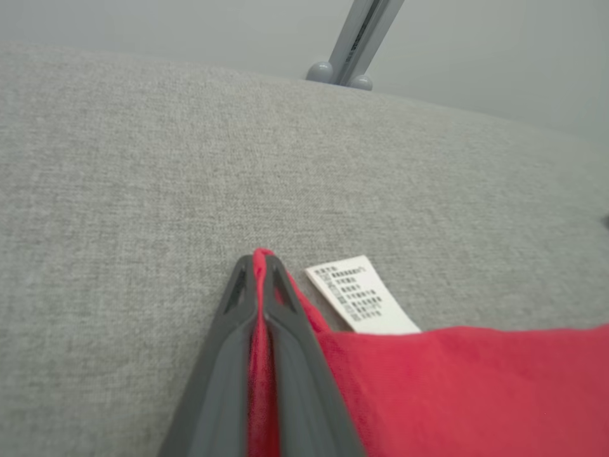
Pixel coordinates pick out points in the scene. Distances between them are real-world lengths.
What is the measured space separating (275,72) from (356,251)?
46.9cm

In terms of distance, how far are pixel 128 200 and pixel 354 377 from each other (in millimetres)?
90

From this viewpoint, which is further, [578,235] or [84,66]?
[578,235]

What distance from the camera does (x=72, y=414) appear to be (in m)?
0.061

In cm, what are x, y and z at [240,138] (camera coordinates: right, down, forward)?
(-2.9, -4.1, 14.2)

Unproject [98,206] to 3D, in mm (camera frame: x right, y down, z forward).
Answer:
(-67, -7, 95)

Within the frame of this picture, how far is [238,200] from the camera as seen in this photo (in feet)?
0.383

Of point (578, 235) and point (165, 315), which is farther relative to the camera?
point (578, 235)

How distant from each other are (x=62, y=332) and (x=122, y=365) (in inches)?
0.69

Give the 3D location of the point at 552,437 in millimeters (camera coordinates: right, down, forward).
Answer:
(72, 60, 92)

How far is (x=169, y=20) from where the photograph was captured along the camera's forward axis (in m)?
0.410

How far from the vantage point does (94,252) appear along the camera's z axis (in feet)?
0.279

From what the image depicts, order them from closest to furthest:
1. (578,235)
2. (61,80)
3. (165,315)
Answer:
(165,315) → (61,80) → (578,235)

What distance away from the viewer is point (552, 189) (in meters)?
0.213

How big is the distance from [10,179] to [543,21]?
678 mm

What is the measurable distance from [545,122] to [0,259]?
0.856 meters

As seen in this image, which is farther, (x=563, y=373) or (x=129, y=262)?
(x=563, y=373)

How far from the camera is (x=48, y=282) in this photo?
7.5 centimetres

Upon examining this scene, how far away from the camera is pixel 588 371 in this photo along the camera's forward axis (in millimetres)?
113

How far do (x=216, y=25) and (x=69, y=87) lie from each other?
37.6cm

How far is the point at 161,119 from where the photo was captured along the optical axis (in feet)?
0.436

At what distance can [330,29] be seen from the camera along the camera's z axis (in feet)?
1.546

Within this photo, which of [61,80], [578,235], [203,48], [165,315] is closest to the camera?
[165,315]
